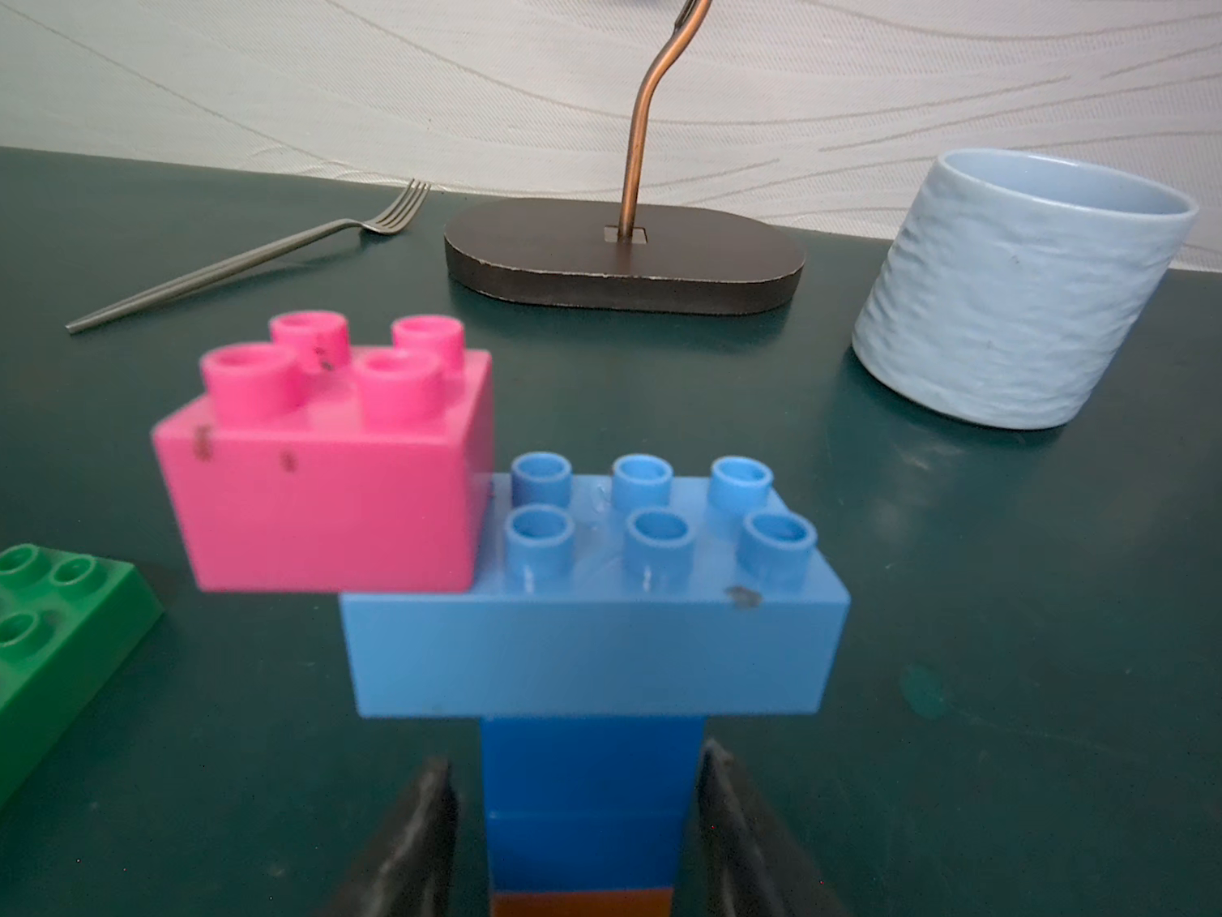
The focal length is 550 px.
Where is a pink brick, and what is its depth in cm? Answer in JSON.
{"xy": [327, 457], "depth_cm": 5.6}
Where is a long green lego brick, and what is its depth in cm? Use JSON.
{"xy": [14, 683], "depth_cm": 12.4}
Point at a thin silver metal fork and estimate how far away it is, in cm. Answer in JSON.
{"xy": [386, 224], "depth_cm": 40.0}
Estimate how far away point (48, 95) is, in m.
0.460
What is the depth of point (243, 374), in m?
0.055
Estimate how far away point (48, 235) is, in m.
0.356
